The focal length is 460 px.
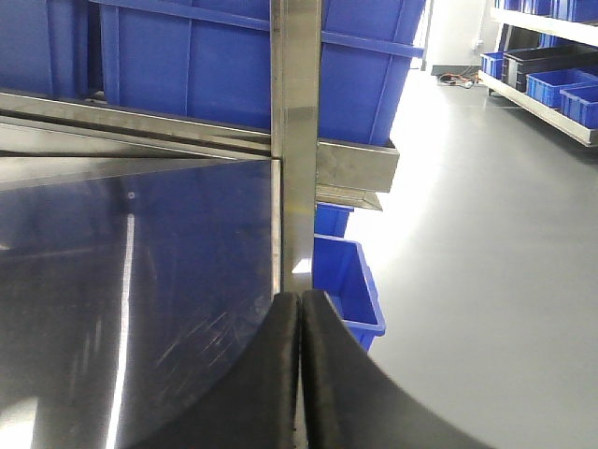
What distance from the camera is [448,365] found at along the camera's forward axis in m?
1.360

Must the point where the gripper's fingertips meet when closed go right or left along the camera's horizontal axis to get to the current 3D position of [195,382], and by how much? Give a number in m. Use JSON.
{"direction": "left", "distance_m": 0.066}

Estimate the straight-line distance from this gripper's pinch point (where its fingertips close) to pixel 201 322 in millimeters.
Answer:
242

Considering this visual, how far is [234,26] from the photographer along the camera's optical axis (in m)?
0.659

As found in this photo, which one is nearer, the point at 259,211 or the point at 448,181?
the point at 259,211

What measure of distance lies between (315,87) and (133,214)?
28.1 cm

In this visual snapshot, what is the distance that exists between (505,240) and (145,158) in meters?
1.760

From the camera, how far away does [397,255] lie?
187.8cm

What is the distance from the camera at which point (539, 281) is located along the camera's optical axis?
174.3 cm

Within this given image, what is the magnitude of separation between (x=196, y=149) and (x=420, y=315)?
113.3 centimetres

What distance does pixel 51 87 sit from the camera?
698 mm

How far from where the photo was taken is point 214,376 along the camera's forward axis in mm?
299

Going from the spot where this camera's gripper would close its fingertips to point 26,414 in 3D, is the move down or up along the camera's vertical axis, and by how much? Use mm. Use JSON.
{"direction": "down", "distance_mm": 89}

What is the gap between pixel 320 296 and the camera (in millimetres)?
112

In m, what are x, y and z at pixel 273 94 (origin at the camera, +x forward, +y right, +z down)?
(0.617, -0.034, -0.154)

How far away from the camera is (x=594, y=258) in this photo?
1.887 m

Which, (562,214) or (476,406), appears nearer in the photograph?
(476,406)

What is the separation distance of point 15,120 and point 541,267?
1.822m

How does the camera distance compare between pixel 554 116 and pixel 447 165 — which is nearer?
pixel 447 165

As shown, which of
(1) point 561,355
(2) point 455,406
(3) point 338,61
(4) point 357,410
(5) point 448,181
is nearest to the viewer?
(4) point 357,410

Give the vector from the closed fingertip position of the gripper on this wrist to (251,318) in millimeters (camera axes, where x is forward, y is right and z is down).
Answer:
(229, -36, 52)

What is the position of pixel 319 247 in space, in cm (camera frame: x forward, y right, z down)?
(126.9, 5.5, 10.3)

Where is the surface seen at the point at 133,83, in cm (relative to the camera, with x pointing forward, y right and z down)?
(70.3, -25.1, -19.1)

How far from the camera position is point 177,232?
46.3 centimetres

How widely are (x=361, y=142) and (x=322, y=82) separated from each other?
11.5 cm

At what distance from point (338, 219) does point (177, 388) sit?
3.630 feet

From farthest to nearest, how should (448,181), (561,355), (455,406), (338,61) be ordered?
(448,181) → (561,355) → (455,406) → (338,61)
